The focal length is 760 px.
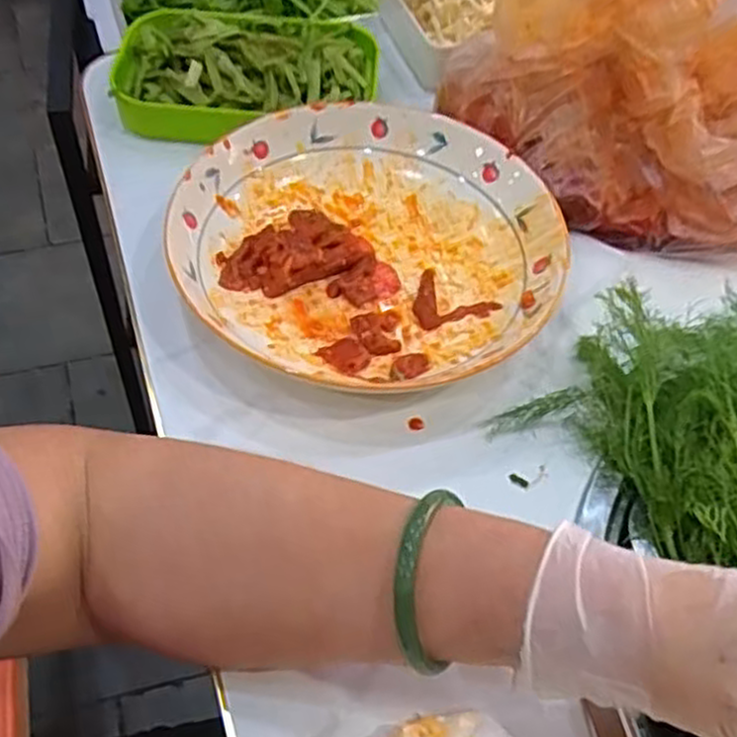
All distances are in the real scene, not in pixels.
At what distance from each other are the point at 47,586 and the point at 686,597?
241 millimetres

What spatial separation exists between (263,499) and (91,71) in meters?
0.422

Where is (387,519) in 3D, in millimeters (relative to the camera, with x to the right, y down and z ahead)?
(7, 59, 291)

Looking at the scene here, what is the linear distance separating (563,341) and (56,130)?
0.496 m

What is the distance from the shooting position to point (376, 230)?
0.503 metres

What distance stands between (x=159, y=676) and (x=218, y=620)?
0.819 metres

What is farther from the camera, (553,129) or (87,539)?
(553,129)

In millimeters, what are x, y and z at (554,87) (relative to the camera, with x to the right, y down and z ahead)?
(110, -168, 508)

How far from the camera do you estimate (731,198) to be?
0.492 m

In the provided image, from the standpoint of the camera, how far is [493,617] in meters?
0.272

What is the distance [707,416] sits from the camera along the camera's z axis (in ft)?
1.311

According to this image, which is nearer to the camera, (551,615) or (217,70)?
(551,615)

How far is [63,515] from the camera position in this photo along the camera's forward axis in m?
0.297

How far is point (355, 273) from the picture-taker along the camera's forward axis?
46.9cm

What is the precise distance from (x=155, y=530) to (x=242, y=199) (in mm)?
263

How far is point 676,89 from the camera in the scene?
0.499 meters

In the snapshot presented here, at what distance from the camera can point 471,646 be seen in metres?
0.278

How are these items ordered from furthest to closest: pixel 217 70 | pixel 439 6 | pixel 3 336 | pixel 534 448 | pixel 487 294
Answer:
pixel 3 336 → pixel 439 6 → pixel 217 70 → pixel 487 294 → pixel 534 448

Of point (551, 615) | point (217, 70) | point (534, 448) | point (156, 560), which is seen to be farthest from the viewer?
point (217, 70)

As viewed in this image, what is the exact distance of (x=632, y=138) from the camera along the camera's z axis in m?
0.537

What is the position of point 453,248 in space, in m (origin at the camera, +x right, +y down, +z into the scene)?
(0.050, -0.072, 0.498)

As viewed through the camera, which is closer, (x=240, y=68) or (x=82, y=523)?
(x=82, y=523)

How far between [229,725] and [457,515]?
0.468 ft
